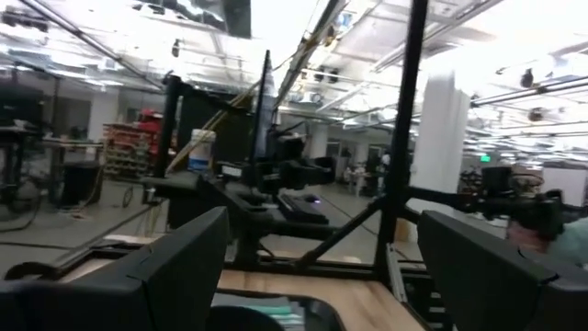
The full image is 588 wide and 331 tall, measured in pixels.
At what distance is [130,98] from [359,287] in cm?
474.1

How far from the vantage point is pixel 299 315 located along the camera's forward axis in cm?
48.9

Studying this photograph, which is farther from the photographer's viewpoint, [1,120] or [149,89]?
[149,89]

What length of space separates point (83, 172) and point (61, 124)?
0.945m

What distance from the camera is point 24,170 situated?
3241mm

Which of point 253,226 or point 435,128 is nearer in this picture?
point 253,226

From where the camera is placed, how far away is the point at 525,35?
311.6 centimetres

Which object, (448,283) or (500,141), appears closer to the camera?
(448,283)

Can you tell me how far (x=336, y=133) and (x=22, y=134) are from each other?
385.7cm

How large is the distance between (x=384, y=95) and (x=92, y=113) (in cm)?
429.8

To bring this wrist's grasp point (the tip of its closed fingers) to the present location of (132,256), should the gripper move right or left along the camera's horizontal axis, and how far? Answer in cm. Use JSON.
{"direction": "left", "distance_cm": 4.8}

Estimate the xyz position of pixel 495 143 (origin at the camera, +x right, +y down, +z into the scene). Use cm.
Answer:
(294.5, -36.8, 436.1)

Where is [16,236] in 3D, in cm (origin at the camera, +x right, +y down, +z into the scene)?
(-210.9, 51.1, 221.7)

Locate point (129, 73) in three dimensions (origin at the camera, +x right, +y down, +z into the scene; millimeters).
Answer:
(-2447, -1399, 4316)

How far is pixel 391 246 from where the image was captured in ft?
2.523

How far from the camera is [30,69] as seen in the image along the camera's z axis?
3977 millimetres

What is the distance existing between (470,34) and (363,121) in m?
1.774

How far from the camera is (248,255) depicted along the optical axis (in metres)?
0.682

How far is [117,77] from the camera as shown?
169.06 inches

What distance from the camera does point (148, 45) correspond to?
4.270 meters

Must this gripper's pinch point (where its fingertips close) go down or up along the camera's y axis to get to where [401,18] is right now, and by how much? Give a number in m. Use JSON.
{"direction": "up", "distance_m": 1.695}

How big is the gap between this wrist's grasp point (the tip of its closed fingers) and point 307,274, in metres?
0.594

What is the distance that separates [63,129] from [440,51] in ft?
16.104

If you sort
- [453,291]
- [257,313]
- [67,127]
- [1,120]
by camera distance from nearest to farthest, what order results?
[453,291] → [257,313] → [1,120] → [67,127]

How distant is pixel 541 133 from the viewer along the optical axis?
4081mm

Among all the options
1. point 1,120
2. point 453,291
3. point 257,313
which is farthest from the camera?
point 1,120

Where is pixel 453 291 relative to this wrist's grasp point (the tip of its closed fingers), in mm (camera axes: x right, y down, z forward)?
(35, 16, -25)
